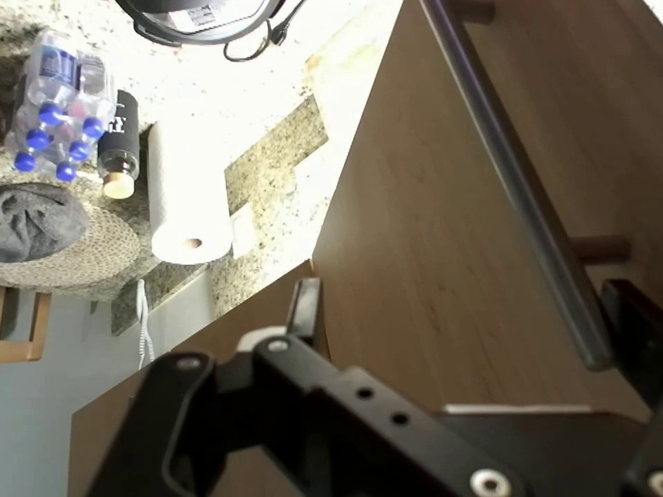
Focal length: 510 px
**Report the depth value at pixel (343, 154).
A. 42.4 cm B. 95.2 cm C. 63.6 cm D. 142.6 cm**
B. 95.2 cm

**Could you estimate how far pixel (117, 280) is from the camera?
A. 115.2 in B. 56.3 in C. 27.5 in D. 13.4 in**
B. 56.3 in

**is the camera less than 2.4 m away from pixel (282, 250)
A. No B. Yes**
B. Yes

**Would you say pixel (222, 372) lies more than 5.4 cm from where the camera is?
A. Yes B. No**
A. Yes

